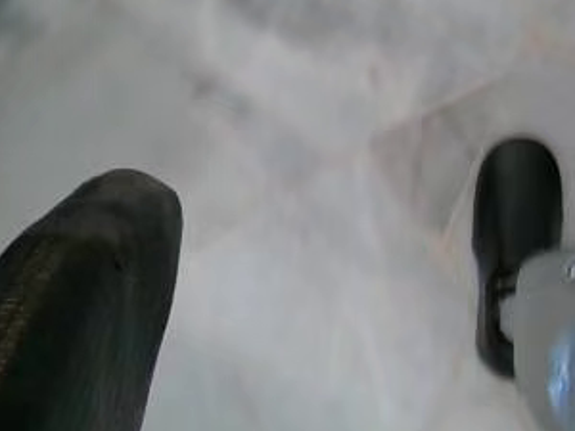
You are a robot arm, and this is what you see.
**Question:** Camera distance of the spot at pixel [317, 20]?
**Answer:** Depth: 64.6 centimetres.

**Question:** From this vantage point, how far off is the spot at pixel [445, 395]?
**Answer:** Estimated at 64.1 centimetres.

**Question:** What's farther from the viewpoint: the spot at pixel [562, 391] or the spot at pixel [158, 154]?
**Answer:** That would be the spot at pixel [158, 154].

